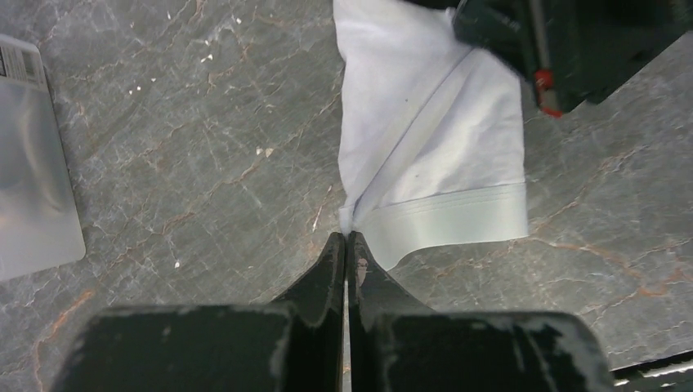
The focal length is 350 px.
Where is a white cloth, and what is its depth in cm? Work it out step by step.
Pixel: (431, 149)
Opposite edges: (341, 135), (521, 130)
Span in pixels = √((521 − 341)² + (135 − 130)²) = 180 px
Actual span ≈ 10.5 cm
Distance from the camera = focal length × actual span ÷ span in pixels = 350 × 10.5 ÷ 180 = 20.4 cm
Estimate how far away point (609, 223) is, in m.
0.209
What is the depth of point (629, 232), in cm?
20.7
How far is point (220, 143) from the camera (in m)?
0.247
